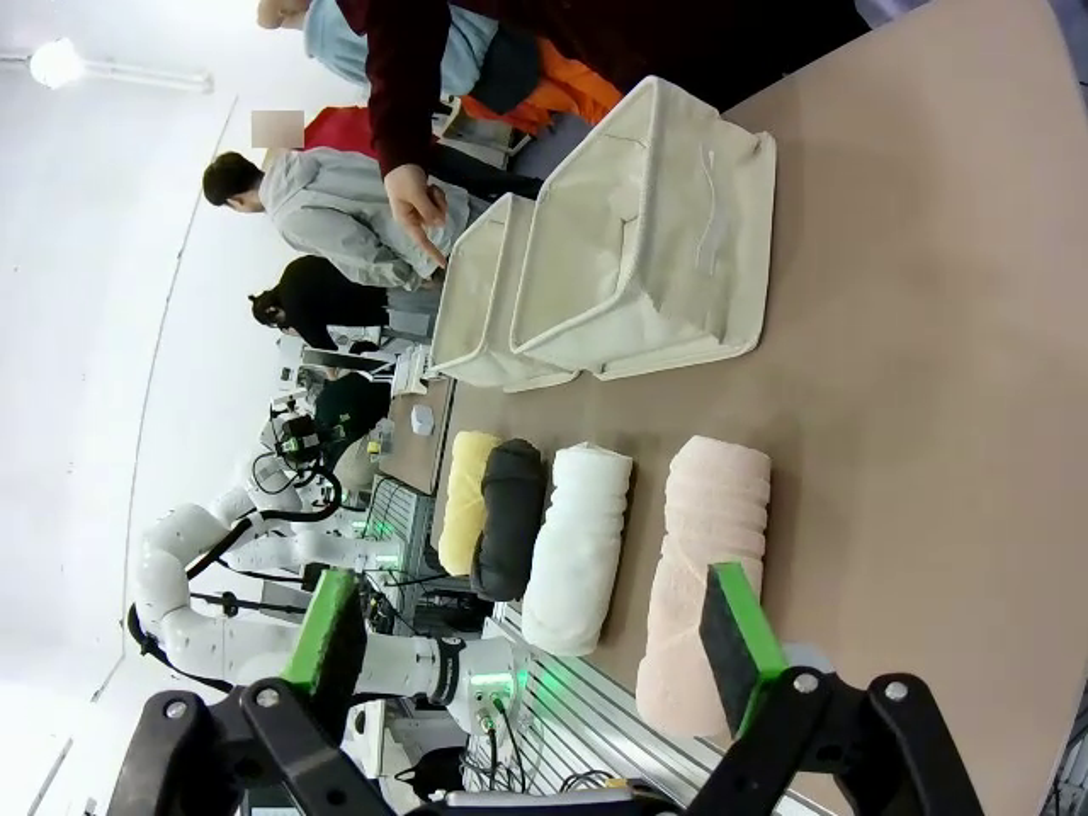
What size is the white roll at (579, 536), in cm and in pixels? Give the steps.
Physical span: about 20.9 cm
Edge pixels: (555, 652), (599, 448)
Span in the image = sqrt((599 - 555)^2 + (652 - 448)^2) = 209 px
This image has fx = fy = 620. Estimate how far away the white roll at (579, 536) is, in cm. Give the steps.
Depth = focal length * physical span / span in the image = 620 * 20.9 / 209 = 62.0 cm
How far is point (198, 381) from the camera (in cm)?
449.3
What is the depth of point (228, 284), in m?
4.626
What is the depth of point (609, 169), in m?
0.654
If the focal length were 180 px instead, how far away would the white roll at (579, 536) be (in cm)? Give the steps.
Depth = focal length * physical span / span in the image = 180 * 20.9 / 209 = 18.0 cm
